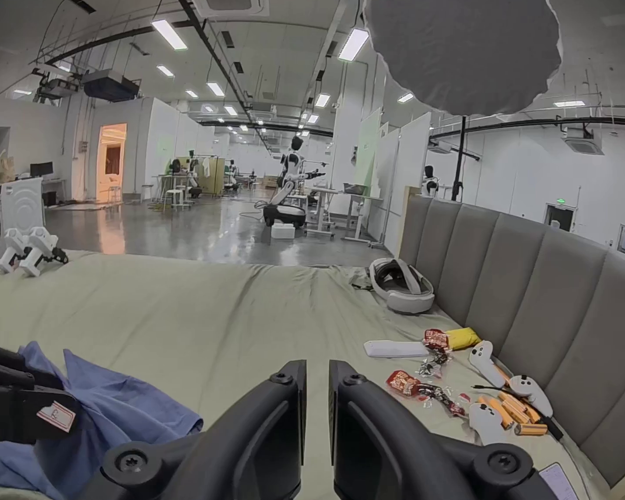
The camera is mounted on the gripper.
Q1. What distance separates the point at column 467, row 167 from the camera?
A1. 7.74 metres.

Q2. What distance separates the point at column 431, row 357 from the camera?
A2. 0.49 metres.

Q3. What distance separates the point at column 502, row 204 from the camera?
A3. 6.40 metres.

Q4. What distance separates the point at column 108, row 168 from the camera?
A4. 5.41 metres.

